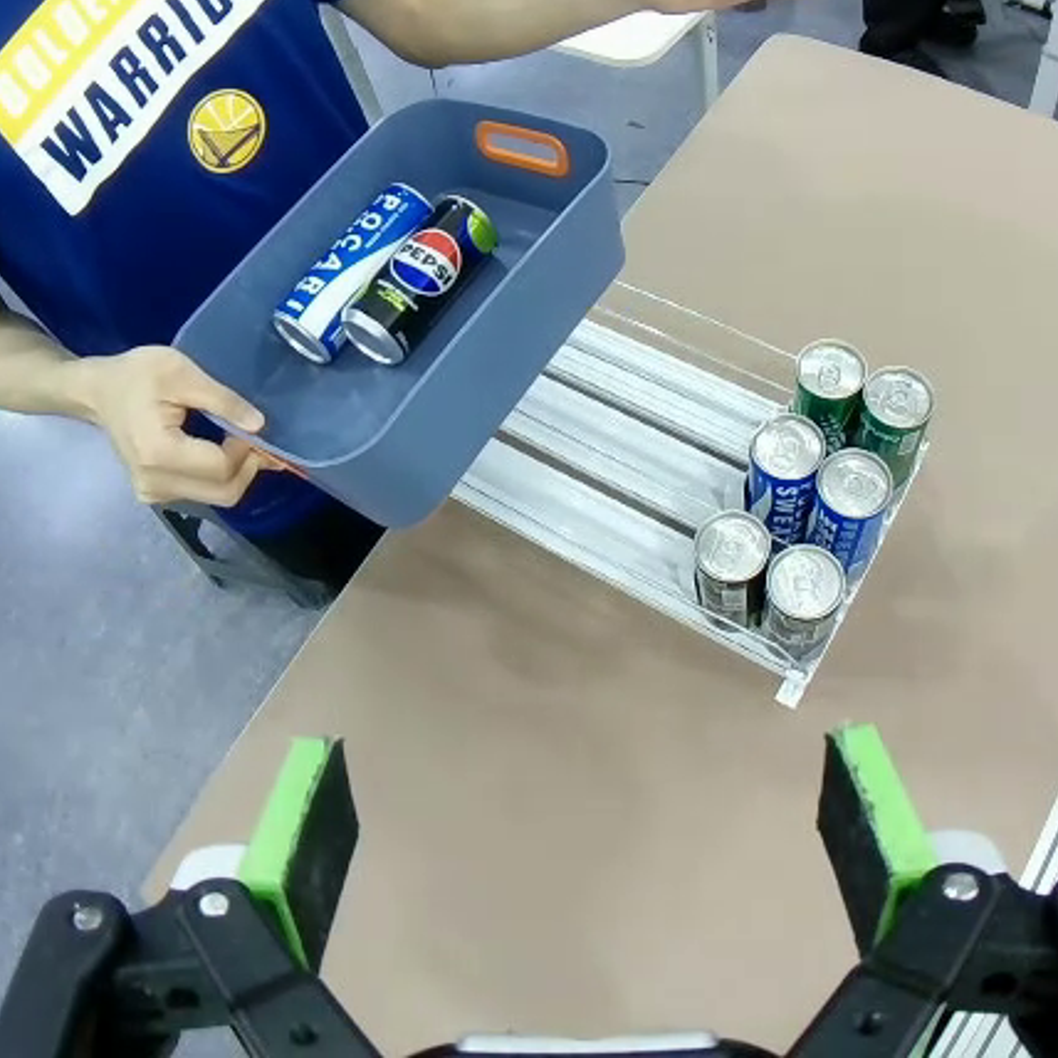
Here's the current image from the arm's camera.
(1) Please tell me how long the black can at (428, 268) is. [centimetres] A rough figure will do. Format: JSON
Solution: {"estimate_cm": 12}
